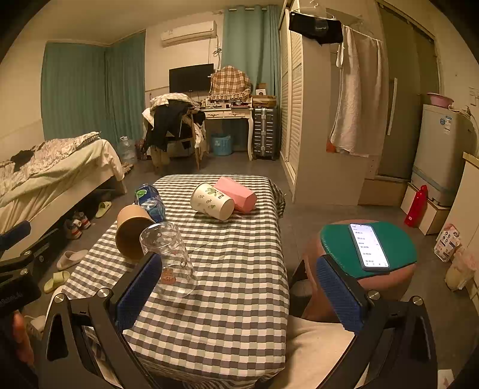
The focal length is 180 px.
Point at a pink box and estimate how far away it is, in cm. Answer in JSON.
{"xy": [245, 197], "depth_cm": 40.5}
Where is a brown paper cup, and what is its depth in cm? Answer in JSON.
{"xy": [130, 249], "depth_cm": 29.0}
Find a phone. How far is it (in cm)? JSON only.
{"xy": [371, 254], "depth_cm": 32.6}
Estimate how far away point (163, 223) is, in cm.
23.7
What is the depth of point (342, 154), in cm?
120.5
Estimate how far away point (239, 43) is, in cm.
201.1
